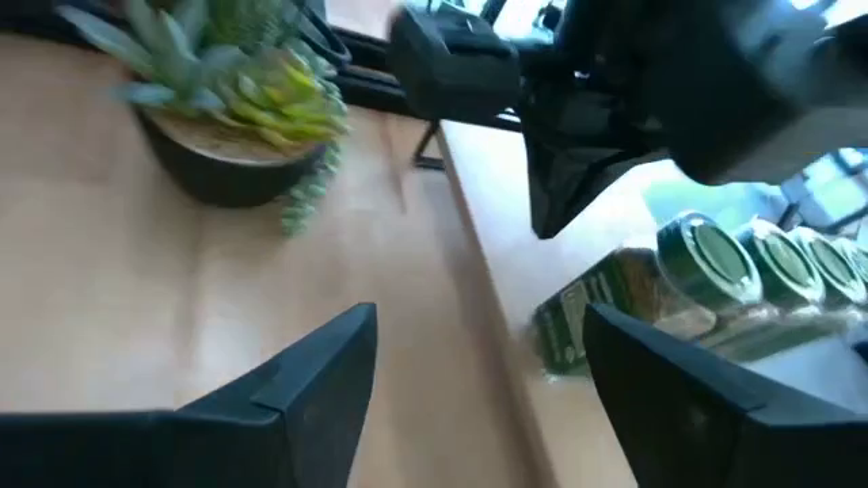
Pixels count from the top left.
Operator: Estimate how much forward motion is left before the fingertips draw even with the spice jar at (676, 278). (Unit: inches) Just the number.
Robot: 3
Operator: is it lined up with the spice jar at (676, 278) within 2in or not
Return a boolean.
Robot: false
